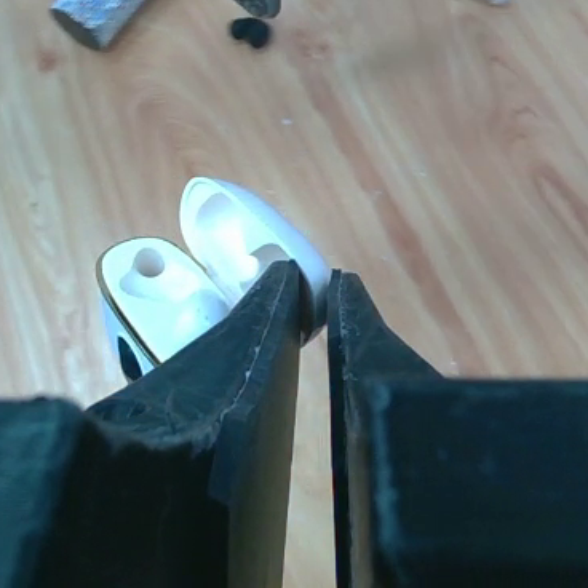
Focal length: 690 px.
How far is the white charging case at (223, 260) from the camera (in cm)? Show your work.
True size ~ 4.8 cm
Endpoints: (101, 295), (306, 238)
Size in pixels = sqrt((306 - 101)**2 + (295 - 238)**2) = 213 px
Depth = focal length * true size / size in pixels = 690 * 4.8 / 213 = 15.5 cm
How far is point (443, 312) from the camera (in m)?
0.374
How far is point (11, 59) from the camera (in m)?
0.441
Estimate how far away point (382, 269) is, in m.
0.384
